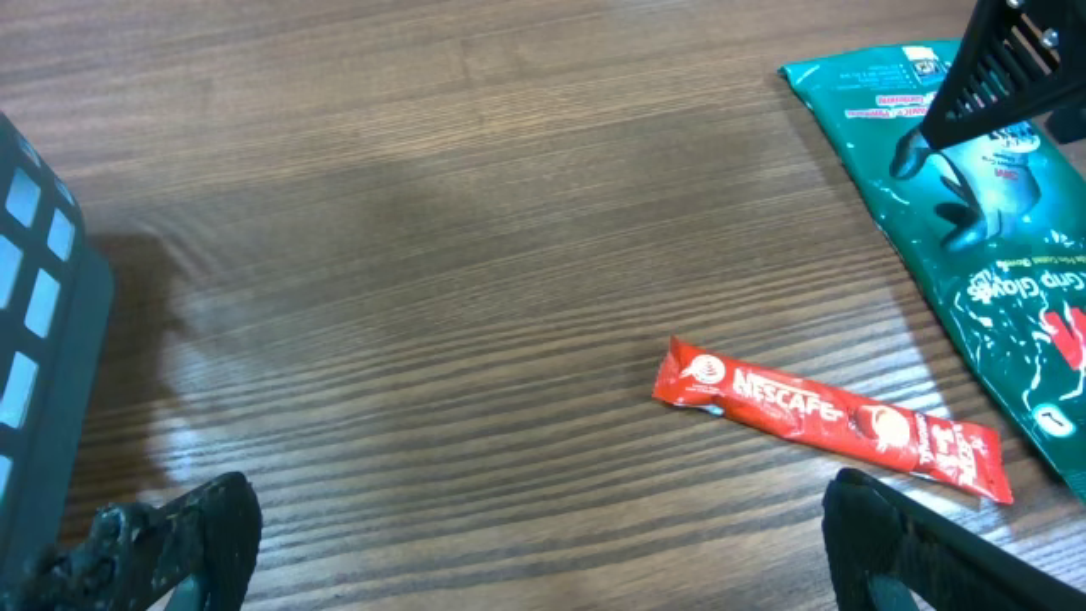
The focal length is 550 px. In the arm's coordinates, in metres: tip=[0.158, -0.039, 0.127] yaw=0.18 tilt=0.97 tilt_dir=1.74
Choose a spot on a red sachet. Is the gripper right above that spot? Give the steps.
Red sachet: pixel (827, 418)
Spot straight below the gripper: (533, 564)
Offset right in the picture ~ 0.130 m
Offset up in the picture ~ 0.060 m
Picture right, in the arm's axes = (cos(yaw), sin(yaw)) = (cos(0.18), sin(0.18)) = (0.984, 0.179)
Picture up, in the arm's axes = (-sin(yaw), cos(yaw)) = (-0.179, 0.984)
Move = offset right * picture right + offset up * picture up = 0.130 * (0.984, 0.179) + 0.060 * (-0.179, 0.984) = (0.117, 0.082) m
Goal = tip + move = (0.158, -0.039) + (0.117, 0.082) = (0.275, 0.043) m
Distance to move = sqrt(0.117**2 + 0.082**2) = 0.143 m
Lined up (within 0.02 m)? 0.143 >= 0.02, so no
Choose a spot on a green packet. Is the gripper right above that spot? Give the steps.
Green packet: pixel (974, 204)
Spot straight below the gripper: (533, 564)
Offset right in the picture ~ 0.238 m
Offset up in the picture ~ 0.179 m
Picture right, in the arm's axes = (cos(yaw), sin(yaw)) = (cos(0.18), sin(0.18)) = (0.984, 0.179)
Picture up, in the arm's axes = (-sin(yaw), cos(yaw)) = (-0.179, 0.984)
Move = offset right * picture right + offset up * picture up = 0.238 * (0.984, 0.179) + 0.179 * (-0.179, 0.984) = (0.202, 0.219) m
Goal = tip + move = (0.158, -0.039) + (0.202, 0.219) = (0.360, 0.180) m
Distance to move = sqrt(0.202**2 + 0.219**2) = 0.298 m
Lined up (within 0.02 m)? 0.298 >= 0.02, so no
